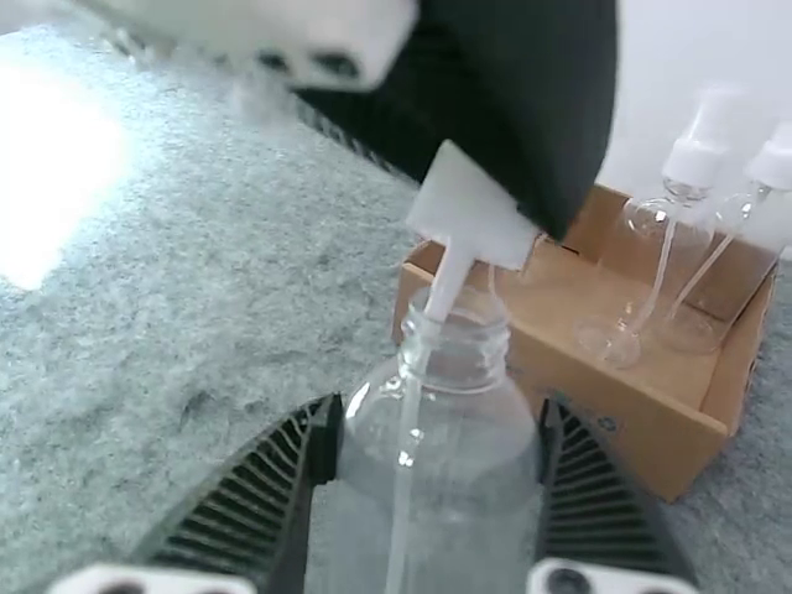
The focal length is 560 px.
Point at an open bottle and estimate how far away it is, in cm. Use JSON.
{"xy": [433, 496], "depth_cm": 11.4}
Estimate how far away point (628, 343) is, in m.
0.32
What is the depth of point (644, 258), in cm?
35.8
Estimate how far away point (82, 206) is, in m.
0.37
